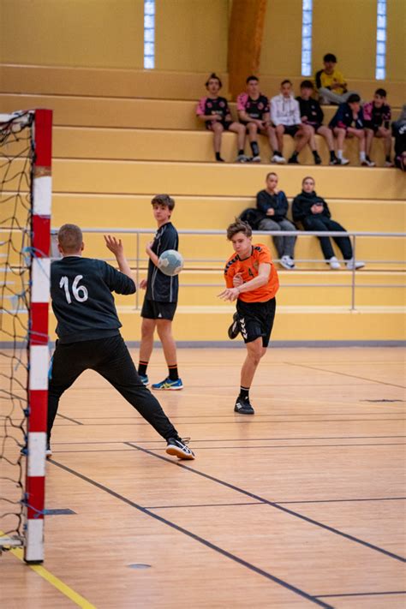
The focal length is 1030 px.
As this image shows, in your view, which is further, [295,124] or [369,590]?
[295,124]

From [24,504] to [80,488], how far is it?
142 centimetres

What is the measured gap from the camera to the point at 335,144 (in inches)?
689

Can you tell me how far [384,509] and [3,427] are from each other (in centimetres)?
330

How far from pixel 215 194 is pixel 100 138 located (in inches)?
81.9

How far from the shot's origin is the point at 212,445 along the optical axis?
7.08 m

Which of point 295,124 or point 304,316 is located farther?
point 295,124

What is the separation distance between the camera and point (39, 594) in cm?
388

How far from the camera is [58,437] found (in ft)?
24.1

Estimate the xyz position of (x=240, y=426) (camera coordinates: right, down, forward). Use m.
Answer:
(0.29, 0.94, 7.93)

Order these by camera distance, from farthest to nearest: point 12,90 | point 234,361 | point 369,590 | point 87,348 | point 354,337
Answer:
point 12,90 > point 354,337 > point 234,361 > point 87,348 > point 369,590

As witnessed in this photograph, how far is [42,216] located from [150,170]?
471 inches

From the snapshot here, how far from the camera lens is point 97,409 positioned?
8656 millimetres

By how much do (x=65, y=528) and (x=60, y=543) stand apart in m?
0.26

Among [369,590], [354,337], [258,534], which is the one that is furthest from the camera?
[354,337]

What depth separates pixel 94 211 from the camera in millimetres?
15250

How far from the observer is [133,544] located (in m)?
4.60

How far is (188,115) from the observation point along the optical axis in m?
17.9

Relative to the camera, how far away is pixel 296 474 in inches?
242

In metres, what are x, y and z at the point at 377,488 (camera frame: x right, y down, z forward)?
(0.98, 1.03, 5.79)

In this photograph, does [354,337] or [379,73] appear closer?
[354,337]

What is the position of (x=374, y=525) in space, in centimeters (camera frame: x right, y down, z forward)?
(83, 107, 498)

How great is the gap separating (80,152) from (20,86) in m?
2.24
